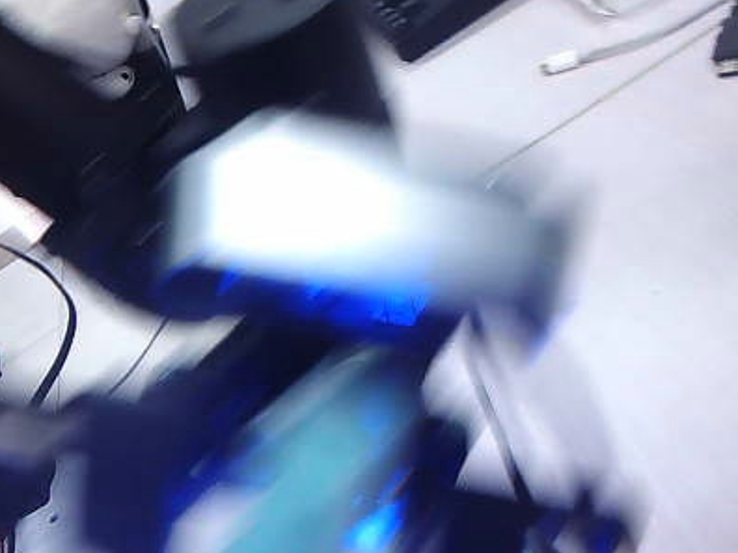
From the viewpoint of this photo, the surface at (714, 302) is 38.7 cm away.
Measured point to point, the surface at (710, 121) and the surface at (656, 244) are 9.4 cm apart.
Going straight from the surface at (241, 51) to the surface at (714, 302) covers 26.1 cm.
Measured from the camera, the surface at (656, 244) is 42.7 cm away.
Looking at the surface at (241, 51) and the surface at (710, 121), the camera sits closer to the surface at (241, 51).
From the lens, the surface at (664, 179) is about 45.8 cm away.
